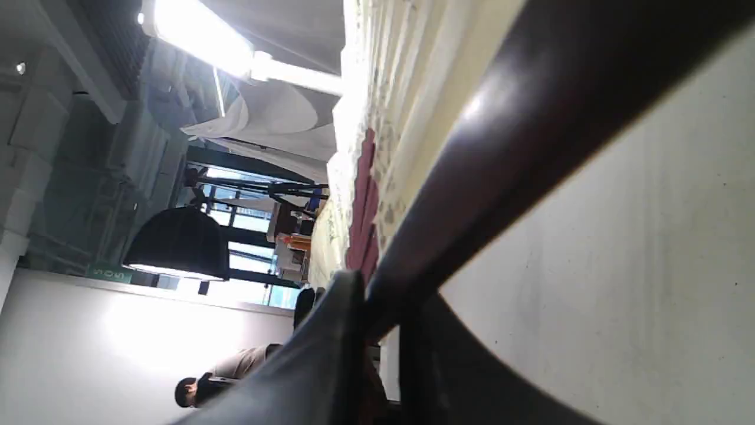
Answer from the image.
the black hooded studio light width, estimated (feet): 2.0
the lamp at x=179, y=21 or the black hooded studio light nearer camera: lamp
